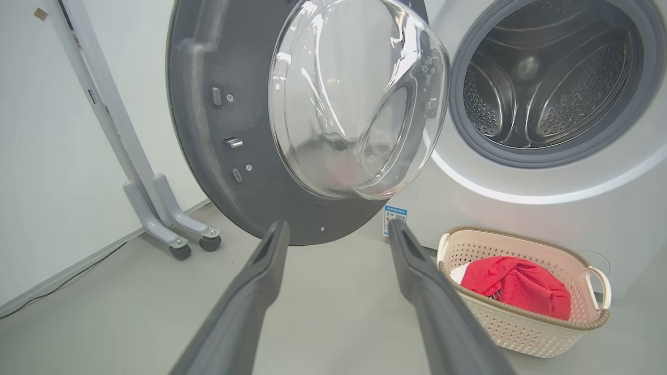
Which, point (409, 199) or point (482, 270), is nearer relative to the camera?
point (482, 270)

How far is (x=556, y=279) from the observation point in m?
0.421

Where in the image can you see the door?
(219, 130)

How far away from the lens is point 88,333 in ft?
1.428

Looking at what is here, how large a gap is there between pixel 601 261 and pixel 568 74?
1.278 ft

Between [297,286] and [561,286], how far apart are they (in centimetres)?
50.4

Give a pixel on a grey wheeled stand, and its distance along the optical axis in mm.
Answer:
(156, 209), 676 mm

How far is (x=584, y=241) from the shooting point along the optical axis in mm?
509

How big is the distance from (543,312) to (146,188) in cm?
87.6

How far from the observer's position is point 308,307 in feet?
1.840

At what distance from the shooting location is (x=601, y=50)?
0.409m

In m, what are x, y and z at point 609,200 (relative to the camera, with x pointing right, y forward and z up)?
(0.524, 0.460, -0.002)

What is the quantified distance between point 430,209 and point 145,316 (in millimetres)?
659

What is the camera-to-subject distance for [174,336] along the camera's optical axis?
0.461m

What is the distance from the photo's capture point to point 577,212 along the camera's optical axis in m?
0.495

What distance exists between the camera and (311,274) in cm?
63.3

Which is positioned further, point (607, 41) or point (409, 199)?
point (409, 199)

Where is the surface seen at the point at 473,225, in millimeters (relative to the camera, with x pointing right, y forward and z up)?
(333, 604, -62)
